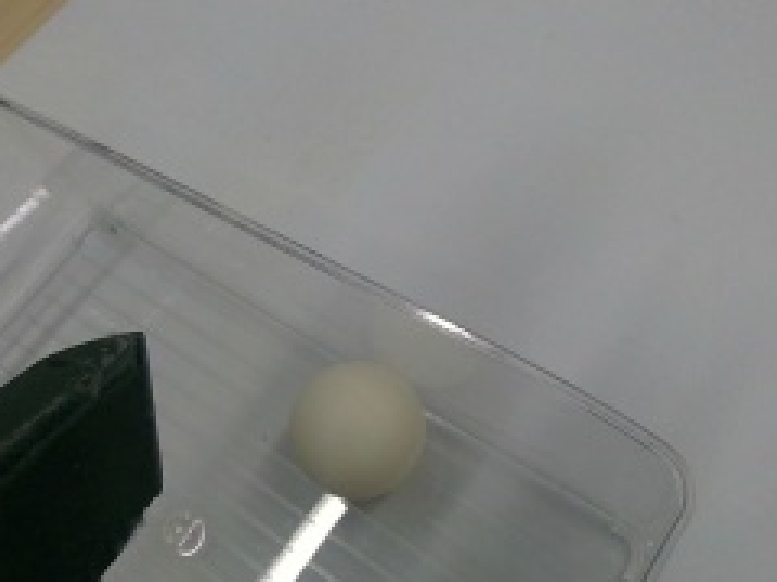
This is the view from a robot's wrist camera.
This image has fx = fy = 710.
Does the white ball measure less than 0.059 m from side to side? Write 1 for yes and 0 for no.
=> 1
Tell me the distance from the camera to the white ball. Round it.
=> Roughly 0.20 m.
